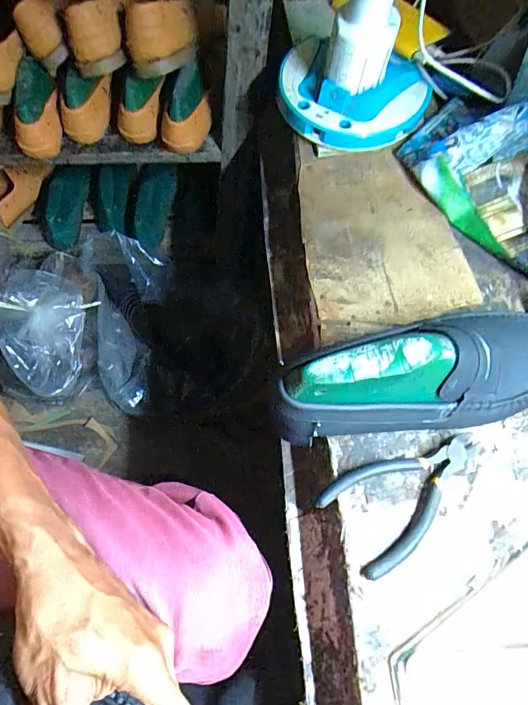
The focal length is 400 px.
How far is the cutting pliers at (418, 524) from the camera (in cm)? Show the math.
Edge pixels: (469, 433), (364, 577)
Physical size parallel to the image plane ~ 15.2 cm
Size in pixels = sqrt((469 - 364)**2 + (577 - 433)**2) = 178 px
Depth = focal length * physical size / size in pixels = 400 * 15.2 / 178 = 34.2 cm
